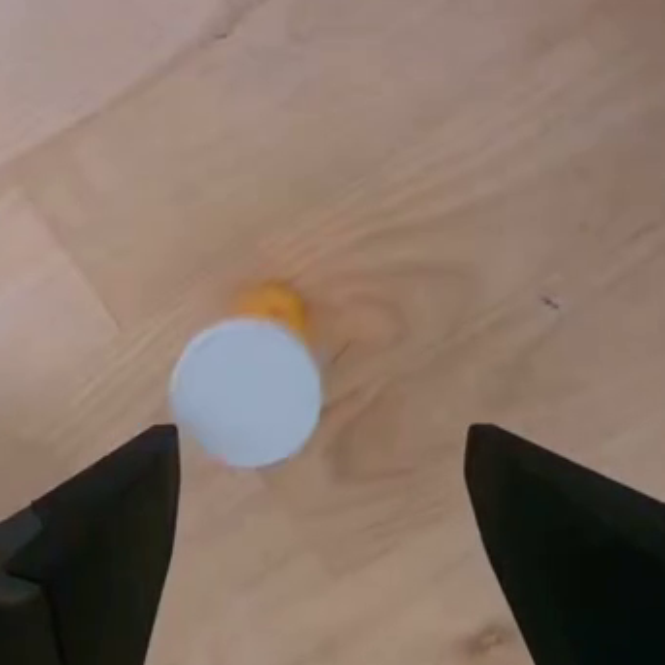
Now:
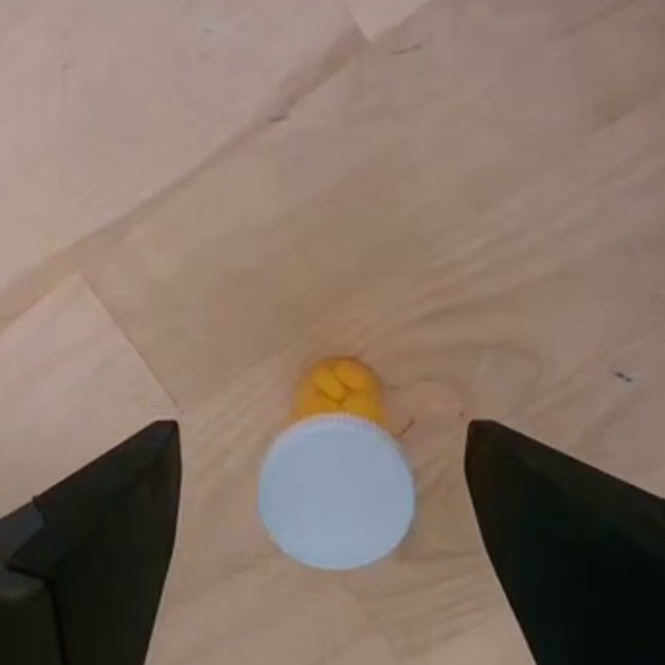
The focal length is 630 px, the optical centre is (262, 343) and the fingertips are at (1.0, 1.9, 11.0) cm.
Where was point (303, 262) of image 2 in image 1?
[243, 183]
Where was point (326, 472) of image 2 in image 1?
[248, 362]
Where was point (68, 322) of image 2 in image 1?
[9, 238]
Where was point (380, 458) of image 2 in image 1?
[291, 357]
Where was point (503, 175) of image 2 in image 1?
[442, 99]
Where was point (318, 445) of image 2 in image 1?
[239, 337]
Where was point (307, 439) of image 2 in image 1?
[225, 336]
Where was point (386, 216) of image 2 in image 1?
[327, 138]
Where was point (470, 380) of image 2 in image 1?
[405, 305]
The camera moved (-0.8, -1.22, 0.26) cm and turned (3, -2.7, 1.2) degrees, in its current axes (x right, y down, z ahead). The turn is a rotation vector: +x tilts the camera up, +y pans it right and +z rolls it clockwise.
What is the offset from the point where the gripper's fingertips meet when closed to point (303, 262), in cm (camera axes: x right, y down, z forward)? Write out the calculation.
Match in image 1: (243, 183)
Lens distortion: small
Corrected for the turn = (243, 183) rotated by (-3, 2.7, -1.2) degrees = (270, 218)
Disparity in y = 218 − 262 = -44 px
Pixels from centre = 218 − 343 = -125 px
Depth = (focal length × move down − pixels from centre × move ahead) / disparity = (630 × (-1.22) − (-125) × 0.26) / (-44) = (-768.6 − (-32.5)) / (-44) = -736.1 / (-44) = 16.7 cm
Right of the camera = (x − centre x) × depth / focal length = (303 − 262) × 16.7 / 630 = 1.1 cm
Down from the camera = (y − centre y) × depth / focal length = (262 − 343) × 16.7 / 630 = -2.1 cm
From the fingertips = (right, down, depth) − fingertips = (1.1, -2.1, 16.7) − (1.0, 1.9, 11.0) = (0.1, -4.0, 5.7) cm
Between the fingers? no
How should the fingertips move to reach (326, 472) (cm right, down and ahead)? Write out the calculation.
Match in image 1: (248, 362)
Lens distortion: small
Corrected for the turn = (248, 362) rotated by (-3, 2.7, -1.2) degrees = (278, 395)
Disparity in y = 395 − 472 = -77 px
Pixels from centre = 395 − 343 = 52 px
Depth = (focal length × move down − pixels from centre × move ahead) / disparity = (630 × (-1.22) − 52 × 0.26) / (-77) = (-768.6 − 13.52) / (-77) = -782.12 / (-77) = 10.2 cm
Right of the camera = (x − centre x) × depth / focal length = (326 − 262) × 10.2 / 630 = 1.0 cm
Down from the camera = (y − centre y) × depth / focal length = (472 − 343) × 10.2 / 630 = 2.1 cm
From the fingertips = (right, down, depth) − fingertips = (1.0, 2.1, 10.2) − (1.0, 1.9, 11.0) = (0.0, 0.2, -0.8) cm
Between the fingers? yes
